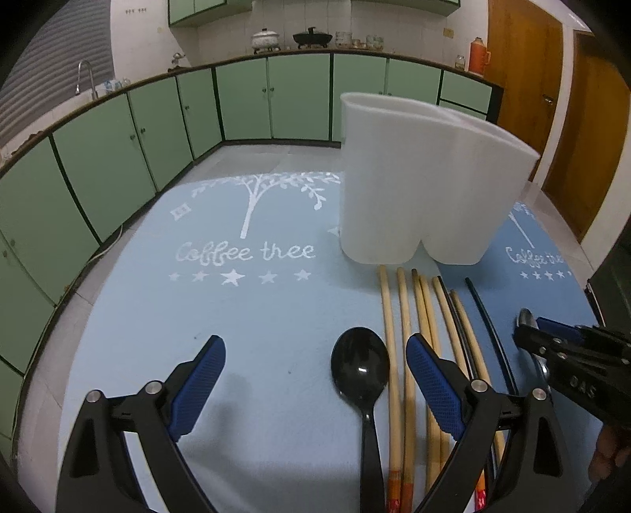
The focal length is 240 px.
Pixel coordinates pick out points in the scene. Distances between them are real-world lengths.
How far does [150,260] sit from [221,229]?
0.081 meters

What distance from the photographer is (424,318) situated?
157 millimetres

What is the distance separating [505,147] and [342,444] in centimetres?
20.4

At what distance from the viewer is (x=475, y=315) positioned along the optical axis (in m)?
0.161

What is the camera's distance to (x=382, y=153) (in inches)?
4.78

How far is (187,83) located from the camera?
1128 millimetres

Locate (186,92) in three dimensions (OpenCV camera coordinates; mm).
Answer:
(-900, -1218, 1163)

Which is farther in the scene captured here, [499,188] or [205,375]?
[499,188]

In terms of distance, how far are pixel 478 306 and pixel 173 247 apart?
11.20 inches

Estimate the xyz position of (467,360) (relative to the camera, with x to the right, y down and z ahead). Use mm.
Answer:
(105, 64, 134)

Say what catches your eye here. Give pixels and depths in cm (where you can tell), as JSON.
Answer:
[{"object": "light blue mat", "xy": [237, 316], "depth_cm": 16.3}, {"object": "white two-compartment utensil holder", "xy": [414, 178], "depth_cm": 13.2}, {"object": "wooden door", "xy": [572, 138]}, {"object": "black spoon", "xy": [360, 363], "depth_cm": 12.7}]

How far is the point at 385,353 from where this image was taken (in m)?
0.133

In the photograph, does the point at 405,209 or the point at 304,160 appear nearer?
the point at 405,209

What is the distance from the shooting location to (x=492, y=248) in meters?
0.212

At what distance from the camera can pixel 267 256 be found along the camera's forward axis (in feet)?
0.660

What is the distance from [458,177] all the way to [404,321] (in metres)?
0.106

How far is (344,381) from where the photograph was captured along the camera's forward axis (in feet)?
0.409
